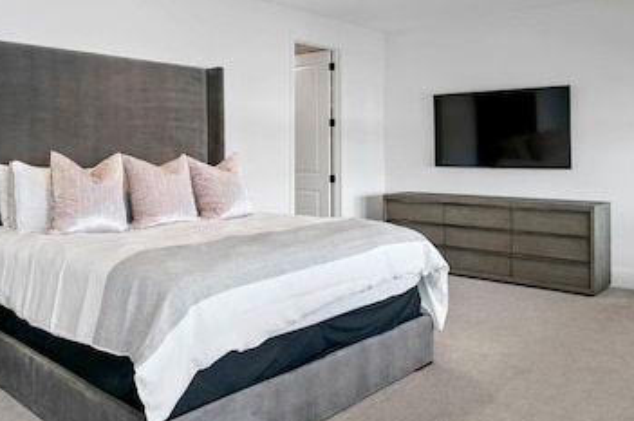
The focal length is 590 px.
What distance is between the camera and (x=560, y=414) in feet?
9.55

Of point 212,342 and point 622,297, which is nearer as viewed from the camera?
point 212,342

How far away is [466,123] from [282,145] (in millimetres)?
2073

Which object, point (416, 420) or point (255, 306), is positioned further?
point (416, 420)

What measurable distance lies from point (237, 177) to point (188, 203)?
50cm

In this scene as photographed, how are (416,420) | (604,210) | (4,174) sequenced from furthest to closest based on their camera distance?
(604,210) > (4,174) > (416,420)

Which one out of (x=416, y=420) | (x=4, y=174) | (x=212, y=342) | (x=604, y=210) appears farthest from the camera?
(x=604, y=210)

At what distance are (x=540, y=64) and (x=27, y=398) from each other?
5208 mm

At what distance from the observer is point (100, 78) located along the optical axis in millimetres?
3889

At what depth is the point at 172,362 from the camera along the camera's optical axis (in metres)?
2.03

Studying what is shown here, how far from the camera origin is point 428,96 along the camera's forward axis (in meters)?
6.62

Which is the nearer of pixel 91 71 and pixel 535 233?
pixel 91 71

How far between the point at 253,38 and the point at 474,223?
2713mm

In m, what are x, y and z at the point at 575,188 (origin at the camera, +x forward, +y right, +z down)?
(5.75, 2.42, -0.23)

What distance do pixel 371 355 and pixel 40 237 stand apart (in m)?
1.77

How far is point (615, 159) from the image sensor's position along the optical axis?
216 inches

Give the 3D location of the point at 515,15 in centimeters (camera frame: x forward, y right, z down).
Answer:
(591, 198, -197)

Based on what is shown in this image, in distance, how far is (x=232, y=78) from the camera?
5.01 metres

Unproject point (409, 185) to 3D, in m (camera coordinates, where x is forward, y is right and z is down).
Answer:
(6.82, 1.03, -0.31)

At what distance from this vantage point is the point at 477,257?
229 inches

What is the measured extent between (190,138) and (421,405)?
2.61 metres

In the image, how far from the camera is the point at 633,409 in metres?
2.99

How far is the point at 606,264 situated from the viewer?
5.47 metres
